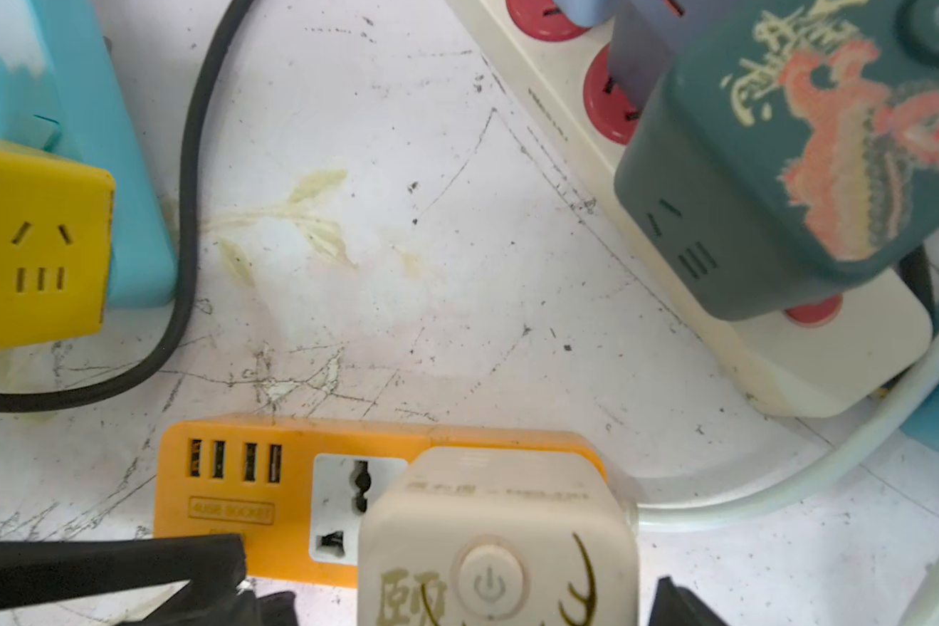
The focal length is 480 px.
From the camera's view, to reach the blue block @ (12, 74), which way must the orange power strip @ (235, 466) travel horizontally? Left.
Is the blue block @ (12, 74) down or up from the orange power strip @ (235, 466), going by the image? Up.
Would the gripper fingertips undershoot the orange power strip @ (235, 466) given a forward move of 4 cm? Yes or no? Yes.
